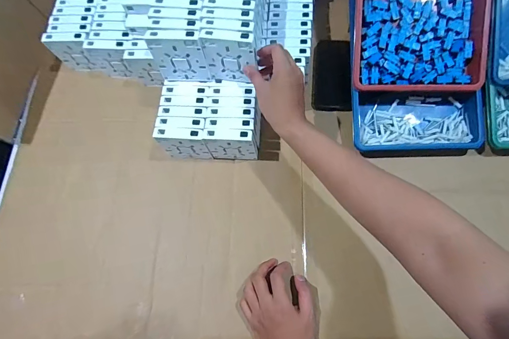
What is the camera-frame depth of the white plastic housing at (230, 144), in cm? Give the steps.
Opposite edges: (202, 139), (259, 141)
True size across the view ≈ 10.6 cm
Size in the image = √((259 − 202)² + (141 − 139)²) = 57 px
Focal length ≈ 290 px
Distance from the camera = focal length × true size ÷ size in the image = 290 × 10.6 ÷ 57 = 53.9 cm
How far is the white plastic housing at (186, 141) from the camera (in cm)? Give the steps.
Opposite edges: (154, 128), (212, 158)
True size across the view ≈ 12.3 cm
Size in the image = √((212 − 154)² + (158 − 128)²) = 65 px
Distance from the camera = focal length × true size ÷ size in the image = 290 × 12.3 ÷ 65 = 54.9 cm
